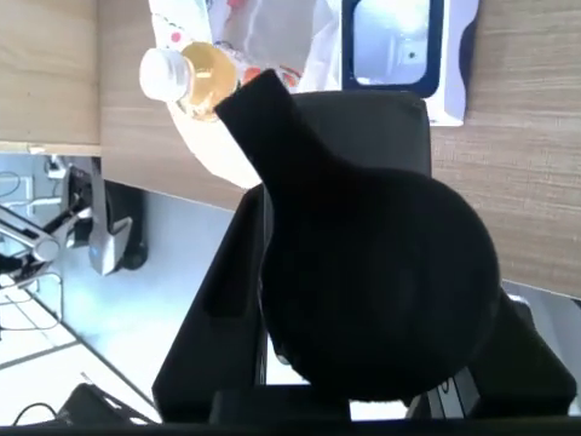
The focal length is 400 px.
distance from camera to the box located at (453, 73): 29.7 cm
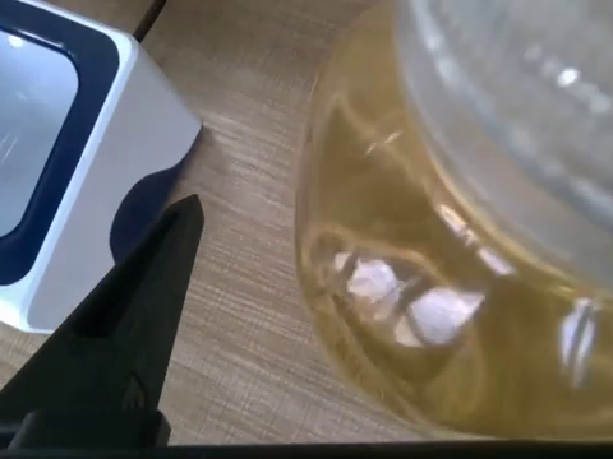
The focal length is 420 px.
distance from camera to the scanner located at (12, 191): 13.9 cm
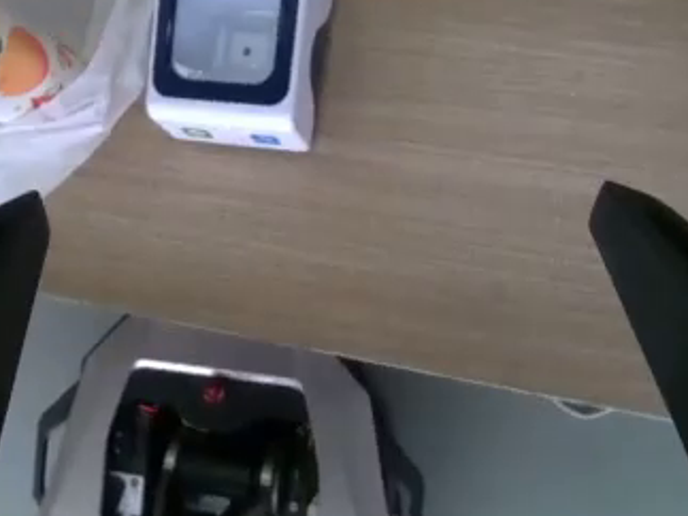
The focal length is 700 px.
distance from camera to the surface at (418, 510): 114.6 cm
